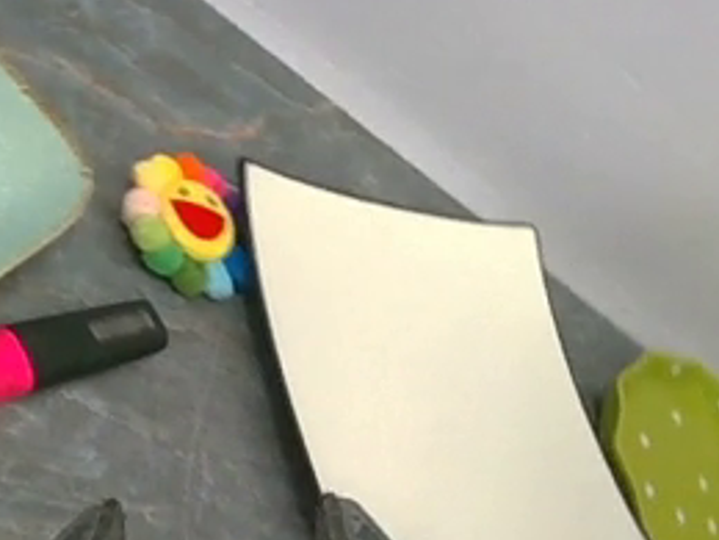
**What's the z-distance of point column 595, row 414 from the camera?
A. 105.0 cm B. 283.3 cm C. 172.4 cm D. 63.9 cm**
D

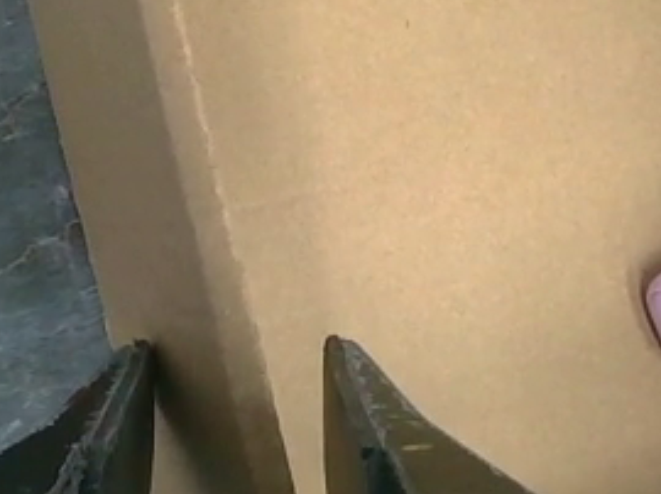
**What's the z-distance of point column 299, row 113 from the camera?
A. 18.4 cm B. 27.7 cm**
A

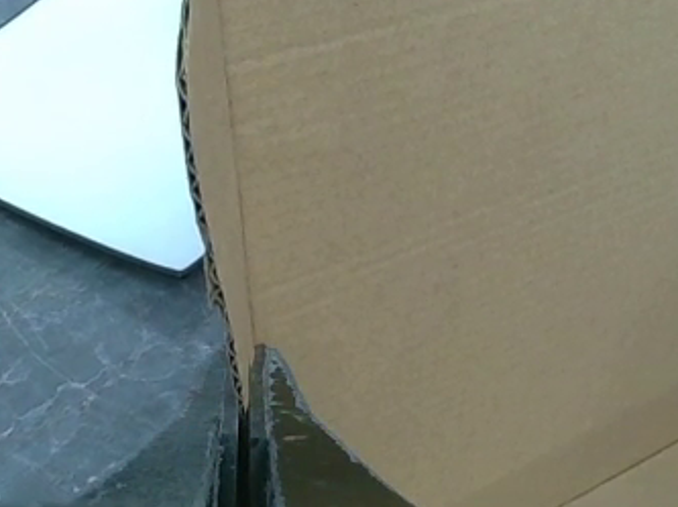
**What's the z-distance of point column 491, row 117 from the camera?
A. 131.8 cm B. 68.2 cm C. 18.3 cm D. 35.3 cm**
C

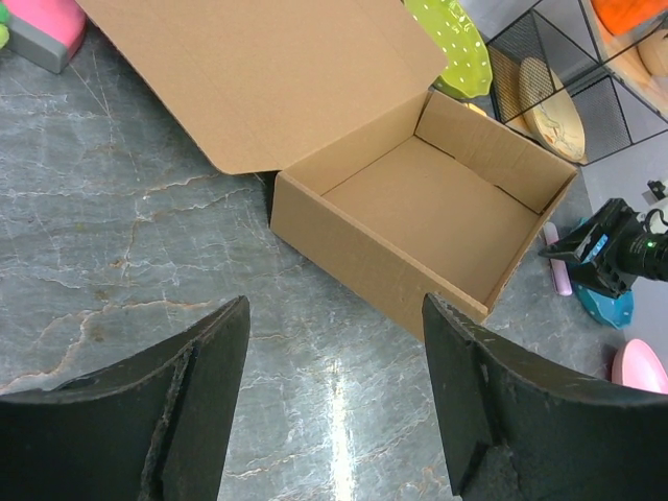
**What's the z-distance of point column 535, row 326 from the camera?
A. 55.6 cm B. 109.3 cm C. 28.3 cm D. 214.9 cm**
A

